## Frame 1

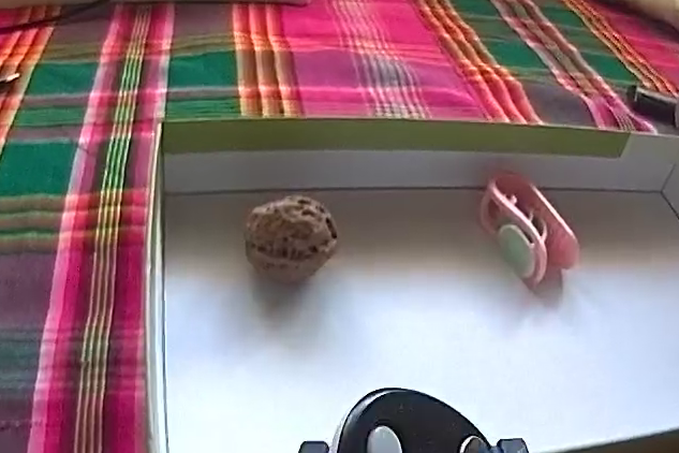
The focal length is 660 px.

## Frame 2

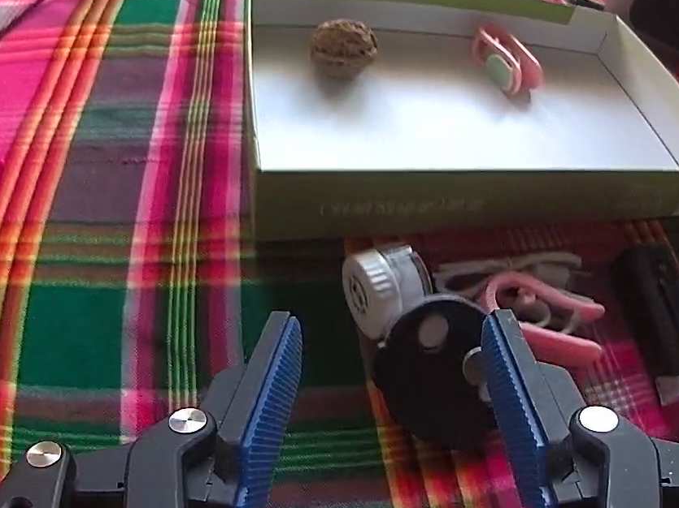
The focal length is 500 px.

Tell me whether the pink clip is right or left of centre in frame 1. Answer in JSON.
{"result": "right"}
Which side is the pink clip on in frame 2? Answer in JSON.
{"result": "right"}
